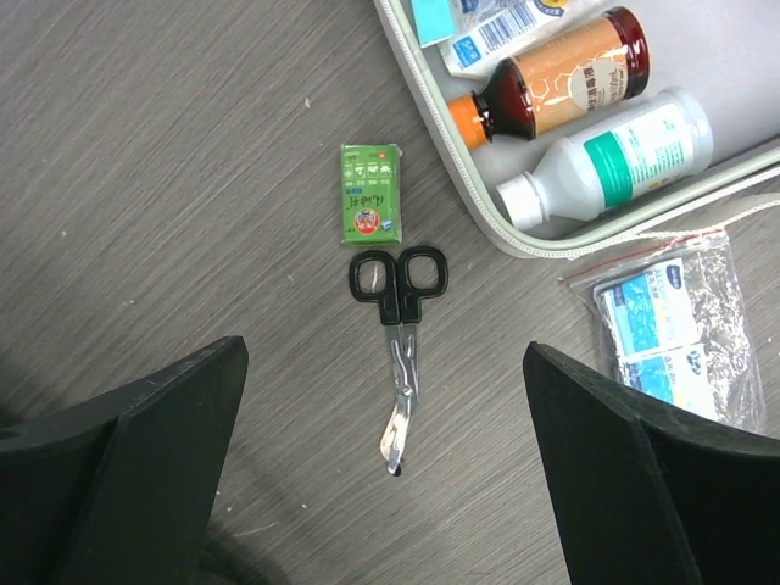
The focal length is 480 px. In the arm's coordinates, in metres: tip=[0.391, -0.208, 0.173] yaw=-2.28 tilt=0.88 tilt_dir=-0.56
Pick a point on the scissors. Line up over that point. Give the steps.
Scissors: pixel (399, 299)
Going straight down, the gripper lands at: (428, 319)
Error right in the picture ≈ -0.020 m
Error up in the picture ≈ 0.012 m
Picture right, in the arm's axes = (cos(yaw), sin(yaw)) = (cos(-2.28), sin(-2.28)) = (-0.651, -0.759)
Picture up, in the arm's axes = (-sin(yaw), cos(yaw)) = (0.759, -0.651)
Move = error right × picture right + error up × picture up = -0.020 × (-0.651, -0.759) + 0.012 × (0.759, -0.651) = (0.022, 0.007) m
Goal = tip + move = (0.391, -0.208) + (0.022, 0.007) = (0.413, -0.201) m
Distance to move = √(0.022² + 0.007²) = 0.023 m
Lined up already (within 0.02 m)? 0.023 ≥ 0.02, so no
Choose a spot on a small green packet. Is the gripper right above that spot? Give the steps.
Small green packet: pixel (369, 167)
Going straight down, the gripper lands at: (428, 319)
Error right in the picture ≈ -0.035 m
Error up in the picture ≈ 0.090 m
Picture right, in the arm's axes = (cos(yaw), sin(yaw)) = (cos(-2.28), sin(-2.28)) = (-0.651, -0.759)
Picture up, in the arm's axes = (-sin(yaw), cos(yaw)) = (0.759, -0.651)
Move = error right × picture right + error up × picture up = -0.035 × (-0.651, -0.759) + 0.090 × (0.759, -0.651) = (0.091, -0.032) m
Goal = tip + move = (0.391, -0.208) + (0.091, -0.032) = (0.482, -0.240) m
Distance to move = √(0.091² + (-0.032)²) = 0.096 m
Lined up (within 0.02 m)? 0.096 ≥ 0.02, so no
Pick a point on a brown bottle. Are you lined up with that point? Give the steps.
Brown bottle: pixel (591, 67)
Going straight down, the gripper lands at: (428, 319)
Error right in the picture ≈ 0.082 m
Error up in the picture ≈ 0.127 m
Picture right, in the arm's axes = (cos(yaw), sin(yaw)) = (cos(-2.28), sin(-2.28)) = (-0.651, -0.759)
Picture up, in the arm's axes = (-sin(yaw), cos(yaw)) = (0.759, -0.651)
Move = error right × picture right + error up × picture up = 0.082 × (-0.651, -0.759) + 0.127 × (0.759, -0.651) = (0.043, -0.145) m
Goal = tip + move = (0.391, -0.208) + (0.043, -0.145) = (0.434, -0.353) m
Distance to move = √(0.043² + (-0.145)²) = 0.151 m
Lined up (within 0.02 m)? 0.151 ≥ 0.02, so no
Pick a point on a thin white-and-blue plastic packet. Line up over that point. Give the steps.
Thin white-and-blue plastic packet: pixel (667, 304)
Going straight down, the gripper lands at: (428, 319)
Error right in the picture ≈ 0.136 m
Error up in the picture ≈ 0.012 m
Picture right, in the arm's axes = (cos(yaw), sin(yaw)) = (cos(-2.28), sin(-2.28)) = (-0.651, -0.759)
Picture up, in the arm's axes = (-sin(yaw), cos(yaw)) = (0.759, -0.651)
Move = error right × picture right + error up × picture up = 0.136 × (-0.651, -0.759) + 0.012 × (0.759, -0.651) = (-0.079, -0.111) m
Goal = tip + move = (0.391, -0.208) + (-0.079, -0.111) = (0.312, -0.319) m
Distance to move = √((-0.079)² + (-0.111)²) = 0.136 m
Lined up already (within 0.02 m)? 0.136 ≥ 0.02, so no
